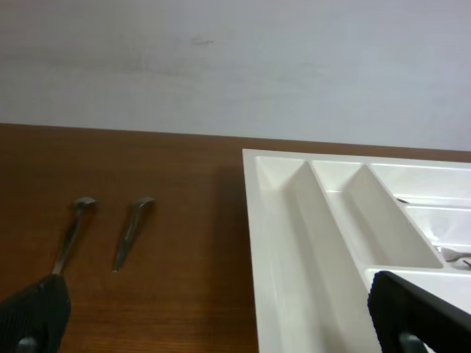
Is the tray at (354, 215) left or right of the gripper, and by how much?
=> Right: 17.8cm.
so is the thin silver metal utensil at (145, 201) left of the tool tip or what
=> Yes.
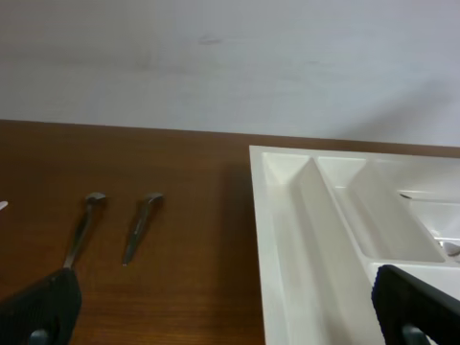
Is the thin silver metal utensil at (154, 196) left or right of the gripper, and by how much?
=> Left: 10.1cm.
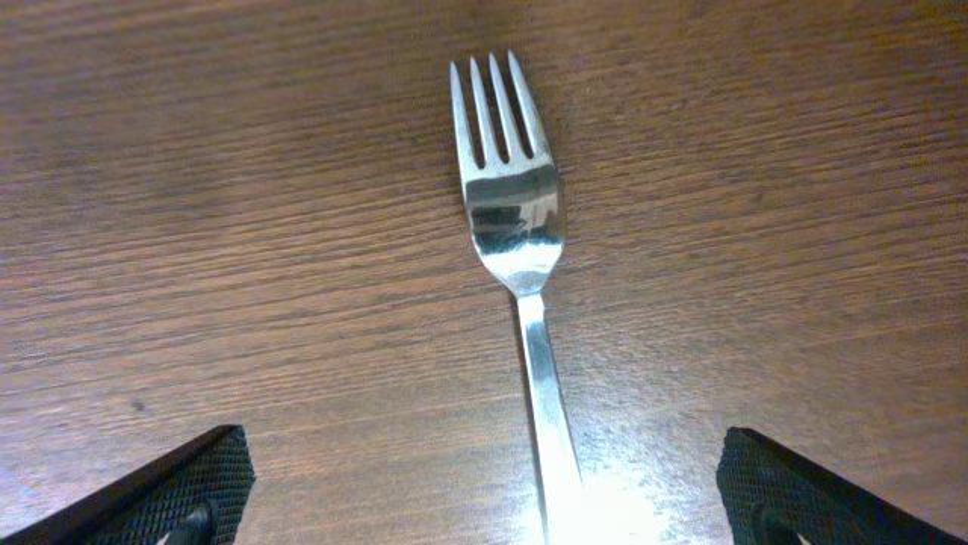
Is the fork left or right of the gripper, and by how much?
=> Right: 0.8cm.
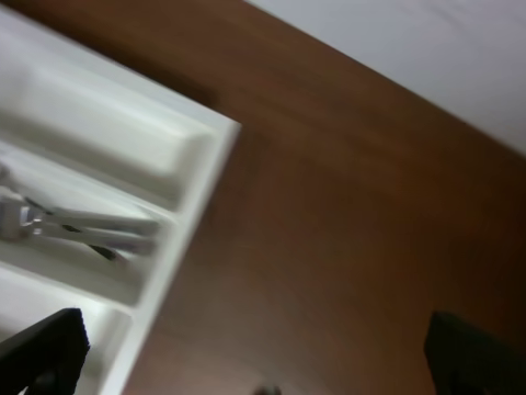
Is the fork at (8, 219) left or right of the gripper, and by how much?
=> Left: 25.6cm.
